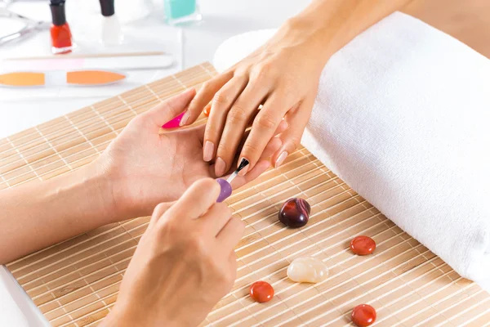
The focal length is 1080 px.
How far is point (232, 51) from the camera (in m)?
1.083
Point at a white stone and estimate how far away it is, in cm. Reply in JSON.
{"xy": [307, 270], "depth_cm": 89.1}
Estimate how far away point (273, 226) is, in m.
0.947
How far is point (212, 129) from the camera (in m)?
0.951
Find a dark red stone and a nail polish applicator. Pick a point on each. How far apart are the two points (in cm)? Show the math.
Dark red stone: at (295, 212), depth ~ 93.8 cm
Nail polish applicator: at (229, 181), depth ~ 92.7 cm
Offset in the image plane ~ 6.4 cm
Depth offset = 93.8 - 92.7 = 1.1 cm
Total distance = sqrt(offset in the image plane**2 + depth offset**2) = sqrt(6.4**2 + 1.1**2) = 6.5 cm
